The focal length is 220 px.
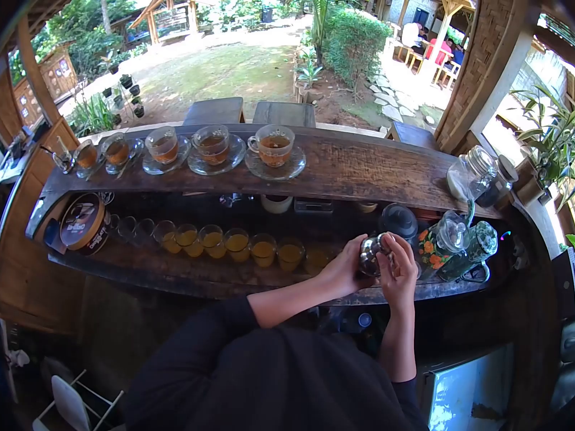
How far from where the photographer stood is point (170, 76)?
3852 millimetres

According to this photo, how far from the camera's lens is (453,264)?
18.94 inches

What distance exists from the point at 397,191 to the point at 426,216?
26.9 centimetres

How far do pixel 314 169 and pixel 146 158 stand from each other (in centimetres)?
43.6

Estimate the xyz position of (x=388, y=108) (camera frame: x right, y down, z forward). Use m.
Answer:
(1.372, -1.470, 2.543)

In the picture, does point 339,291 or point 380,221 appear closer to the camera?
point 339,291

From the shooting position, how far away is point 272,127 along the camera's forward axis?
466 mm

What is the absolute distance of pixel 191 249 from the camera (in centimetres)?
51.6

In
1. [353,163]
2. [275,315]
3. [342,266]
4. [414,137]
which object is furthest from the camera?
[414,137]

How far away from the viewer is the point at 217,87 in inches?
129.28

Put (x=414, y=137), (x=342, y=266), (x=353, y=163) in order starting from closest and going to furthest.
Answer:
(x=342, y=266) → (x=353, y=163) → (x=414, y=137)

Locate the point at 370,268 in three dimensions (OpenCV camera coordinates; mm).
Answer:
(157, 101, 394)

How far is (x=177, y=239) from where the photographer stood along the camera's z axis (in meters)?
0.494

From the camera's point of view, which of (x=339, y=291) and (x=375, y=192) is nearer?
(x=339, y=291)

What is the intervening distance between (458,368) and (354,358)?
55.9 centimetres

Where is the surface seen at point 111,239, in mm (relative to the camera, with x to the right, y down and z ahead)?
(-539, 70, 514)

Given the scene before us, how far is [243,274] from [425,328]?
1.055 m

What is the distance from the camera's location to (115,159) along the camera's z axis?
439 mm

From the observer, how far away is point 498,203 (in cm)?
46.7

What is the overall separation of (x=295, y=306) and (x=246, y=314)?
0.084 meters

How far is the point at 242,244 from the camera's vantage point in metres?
0.494

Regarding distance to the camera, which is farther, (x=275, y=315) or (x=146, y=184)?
(x=146, y=184)

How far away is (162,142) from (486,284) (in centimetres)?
114.8
